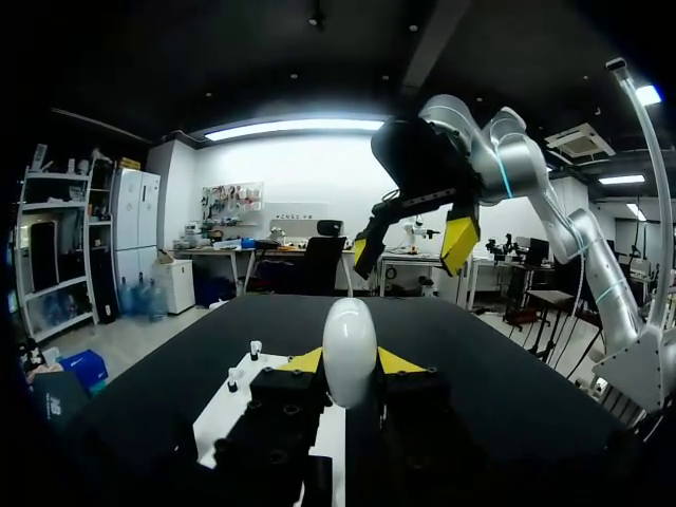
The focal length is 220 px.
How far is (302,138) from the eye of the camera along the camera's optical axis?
2.931 m

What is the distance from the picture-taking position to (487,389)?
0.238 meters

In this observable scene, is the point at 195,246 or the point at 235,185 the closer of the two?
the point at 195,246

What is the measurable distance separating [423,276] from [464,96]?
2.824m

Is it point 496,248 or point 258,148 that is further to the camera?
point 258,148

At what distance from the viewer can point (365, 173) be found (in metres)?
3.001

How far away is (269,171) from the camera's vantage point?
2.965 m

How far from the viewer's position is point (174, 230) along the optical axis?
2.645m

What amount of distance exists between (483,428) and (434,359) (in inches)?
6.69

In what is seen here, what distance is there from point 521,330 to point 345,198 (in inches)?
114.84

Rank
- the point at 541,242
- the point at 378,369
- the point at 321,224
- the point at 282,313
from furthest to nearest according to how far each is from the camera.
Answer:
the point at 541,242, the point at 321,224, the point at 282,313, the point at 378,369

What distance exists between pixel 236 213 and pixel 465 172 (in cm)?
347.9

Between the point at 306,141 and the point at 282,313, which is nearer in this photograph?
the point at 282,313

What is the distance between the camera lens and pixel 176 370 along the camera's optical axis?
22.9 centimetres

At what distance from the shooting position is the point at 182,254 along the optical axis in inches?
97.09

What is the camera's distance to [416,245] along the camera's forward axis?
2998mm

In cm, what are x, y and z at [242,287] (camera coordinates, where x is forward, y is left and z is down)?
(258.7, 141.7, 27.8)

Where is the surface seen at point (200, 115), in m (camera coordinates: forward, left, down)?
(2.247, 2.393, -2.347)

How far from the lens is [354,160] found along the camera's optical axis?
2.981 meters

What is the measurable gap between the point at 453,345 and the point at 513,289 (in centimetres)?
323.3

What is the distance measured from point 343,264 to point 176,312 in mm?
2239

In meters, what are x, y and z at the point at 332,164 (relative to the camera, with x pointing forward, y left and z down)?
(2.983, 0.310, -1.473)

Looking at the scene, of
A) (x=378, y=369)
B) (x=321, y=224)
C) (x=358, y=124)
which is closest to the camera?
(x=378, y=369)
